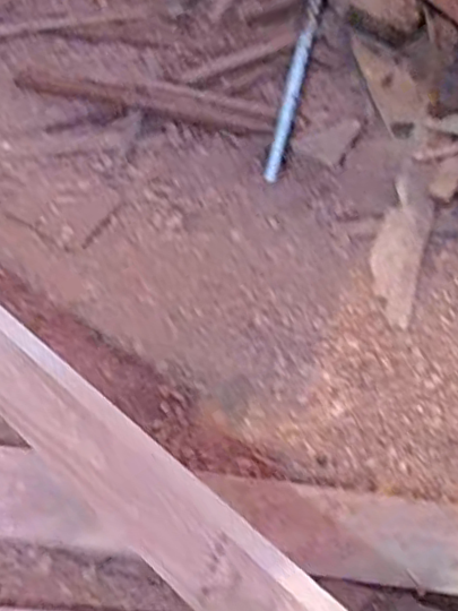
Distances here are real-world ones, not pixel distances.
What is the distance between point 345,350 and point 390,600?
0.34 m

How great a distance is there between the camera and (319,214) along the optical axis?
1.01 meters

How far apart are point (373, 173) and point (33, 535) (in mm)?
658

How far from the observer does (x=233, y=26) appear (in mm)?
1107

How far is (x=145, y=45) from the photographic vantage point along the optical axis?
3.669ft

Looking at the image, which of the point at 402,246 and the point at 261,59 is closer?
the point at 402,246

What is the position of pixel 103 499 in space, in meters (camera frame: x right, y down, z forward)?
(-0.126, 0.196, 0.691)

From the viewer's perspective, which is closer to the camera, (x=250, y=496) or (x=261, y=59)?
(x=250, y=496)

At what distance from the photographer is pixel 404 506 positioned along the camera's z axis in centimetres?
73.3

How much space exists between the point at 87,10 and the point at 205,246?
18.46 inches

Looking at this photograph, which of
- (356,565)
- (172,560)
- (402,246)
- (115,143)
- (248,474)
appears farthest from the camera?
(115,143)

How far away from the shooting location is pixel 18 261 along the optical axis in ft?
3.18

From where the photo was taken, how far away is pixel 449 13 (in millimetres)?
971

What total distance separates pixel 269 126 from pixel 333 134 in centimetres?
9.9

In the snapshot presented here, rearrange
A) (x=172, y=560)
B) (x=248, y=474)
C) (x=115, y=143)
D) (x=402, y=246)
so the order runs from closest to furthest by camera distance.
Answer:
(x=172, y=560) → (x=248, y=474) → (x=402, y=246) → (x=115, y=143)

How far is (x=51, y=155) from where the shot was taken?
3.472ft

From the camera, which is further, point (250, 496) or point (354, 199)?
point (354, 199)

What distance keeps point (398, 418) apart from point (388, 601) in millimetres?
261

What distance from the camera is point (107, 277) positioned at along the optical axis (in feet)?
3.14

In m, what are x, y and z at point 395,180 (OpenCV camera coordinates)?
(0.238, -0.179, 0.969)

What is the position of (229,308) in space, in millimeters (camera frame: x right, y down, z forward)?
(1, 4, 927)

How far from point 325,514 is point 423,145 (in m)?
0.54

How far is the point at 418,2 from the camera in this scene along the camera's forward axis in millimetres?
1004
